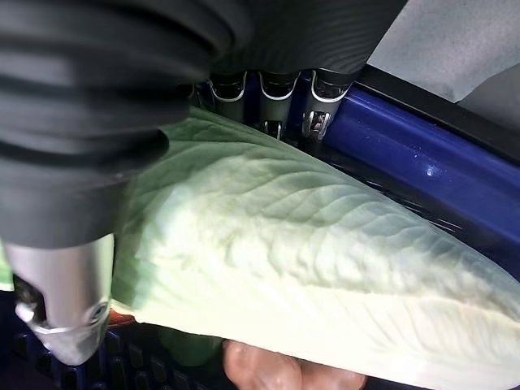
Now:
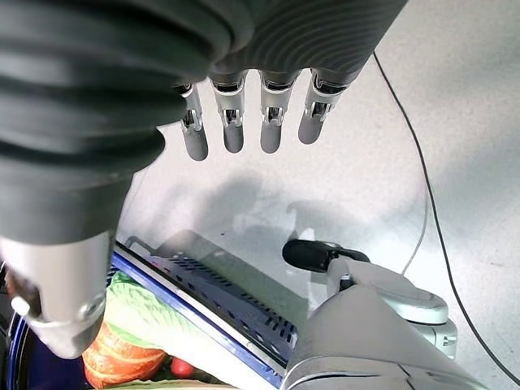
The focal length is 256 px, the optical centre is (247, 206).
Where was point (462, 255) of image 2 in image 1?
out of view
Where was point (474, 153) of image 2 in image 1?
out of view
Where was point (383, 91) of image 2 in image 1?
out of view
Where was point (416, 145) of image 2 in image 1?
out of view
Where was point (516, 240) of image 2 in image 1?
out of view
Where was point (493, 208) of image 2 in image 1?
out of view
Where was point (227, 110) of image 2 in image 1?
moved
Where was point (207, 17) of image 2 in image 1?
on the gripper
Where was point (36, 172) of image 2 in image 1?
on the gripper
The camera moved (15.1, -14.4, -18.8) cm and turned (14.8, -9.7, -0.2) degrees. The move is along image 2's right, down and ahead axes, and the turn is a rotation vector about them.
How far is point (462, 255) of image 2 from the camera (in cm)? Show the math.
Same point in image 1: out of view, so can't triangulate
Depth by eye ~ 58.3 cm
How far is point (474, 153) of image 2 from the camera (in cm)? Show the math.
Same point in image 1: out of view, so can't triangulate
Depth by eye ~ 59.7 cm
